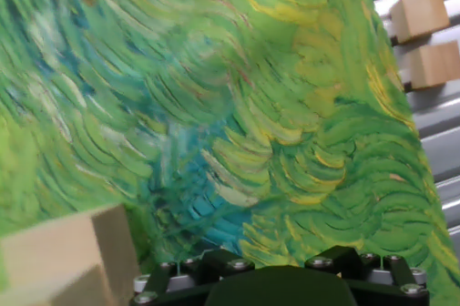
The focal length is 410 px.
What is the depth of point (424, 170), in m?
0.314
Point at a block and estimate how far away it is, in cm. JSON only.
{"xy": [418, 14], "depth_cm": 29.5}
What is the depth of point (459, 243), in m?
0.317
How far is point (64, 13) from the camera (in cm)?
28.9
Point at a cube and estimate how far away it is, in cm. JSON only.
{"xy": [434, 60], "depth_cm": 29.7}
